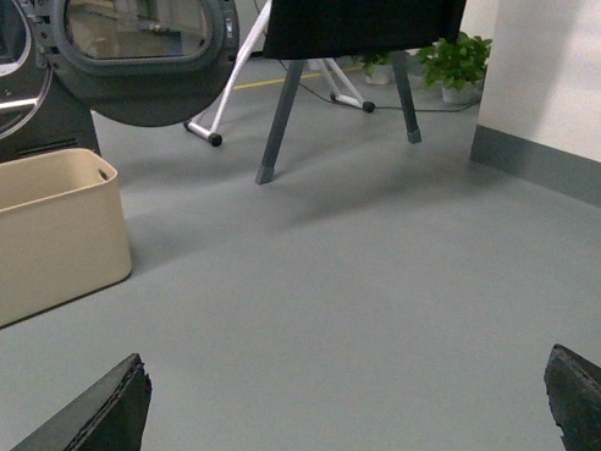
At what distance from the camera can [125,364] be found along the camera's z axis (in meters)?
0.095

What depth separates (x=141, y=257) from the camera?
114.7 cm

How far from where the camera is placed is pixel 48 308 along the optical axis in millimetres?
962

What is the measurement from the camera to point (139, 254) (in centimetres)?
115.8

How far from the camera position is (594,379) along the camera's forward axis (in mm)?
85

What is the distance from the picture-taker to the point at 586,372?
0.088 m

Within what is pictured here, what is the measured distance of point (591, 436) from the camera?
3.30 inches

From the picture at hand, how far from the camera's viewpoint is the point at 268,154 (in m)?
1.471

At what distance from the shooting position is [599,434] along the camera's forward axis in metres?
0.082

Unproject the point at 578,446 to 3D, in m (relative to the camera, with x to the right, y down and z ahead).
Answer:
(0.051, 0.041, 0.087)
